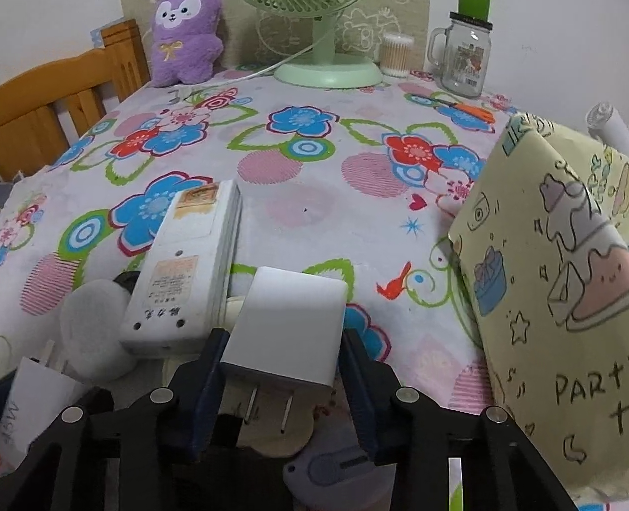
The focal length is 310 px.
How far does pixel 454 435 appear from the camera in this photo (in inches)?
2.54

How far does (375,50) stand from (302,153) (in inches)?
15.66

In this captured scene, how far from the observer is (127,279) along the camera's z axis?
15.8 cm

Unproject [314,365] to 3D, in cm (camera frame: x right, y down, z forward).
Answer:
(0.0, 3.6, 9.6)

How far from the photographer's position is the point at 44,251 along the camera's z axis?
0.177 metres

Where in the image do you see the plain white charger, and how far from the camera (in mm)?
[289, 324], 106 mm

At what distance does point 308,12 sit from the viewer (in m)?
0.301

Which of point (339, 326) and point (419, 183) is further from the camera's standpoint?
point (419, 183)

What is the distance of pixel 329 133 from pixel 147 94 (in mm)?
364

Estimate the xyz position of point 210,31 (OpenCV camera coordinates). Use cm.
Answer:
(-16.1, -37.4, 38.8)

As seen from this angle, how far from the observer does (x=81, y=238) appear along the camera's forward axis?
18.7 centimetres

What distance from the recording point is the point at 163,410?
2.59 inches

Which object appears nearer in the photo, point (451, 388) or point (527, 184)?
point (527, 184)

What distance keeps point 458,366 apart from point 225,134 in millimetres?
284

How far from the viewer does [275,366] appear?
3.74 inches

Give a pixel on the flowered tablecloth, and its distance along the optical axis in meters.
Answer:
(311, 196), 0.216 meters

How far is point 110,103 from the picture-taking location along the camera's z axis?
519 mm

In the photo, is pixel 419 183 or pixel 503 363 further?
pixel 419 183

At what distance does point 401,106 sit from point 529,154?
0.974 ft
